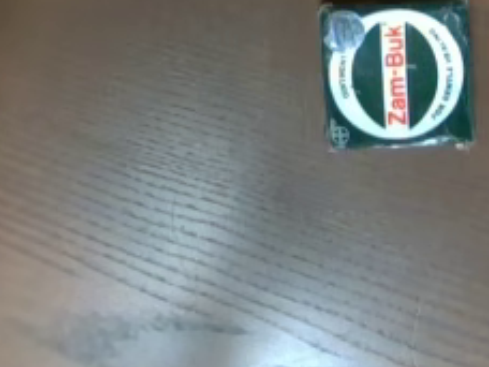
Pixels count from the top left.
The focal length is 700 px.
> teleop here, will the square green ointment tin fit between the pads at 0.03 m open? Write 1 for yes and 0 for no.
0
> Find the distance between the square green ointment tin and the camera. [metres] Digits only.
0.293
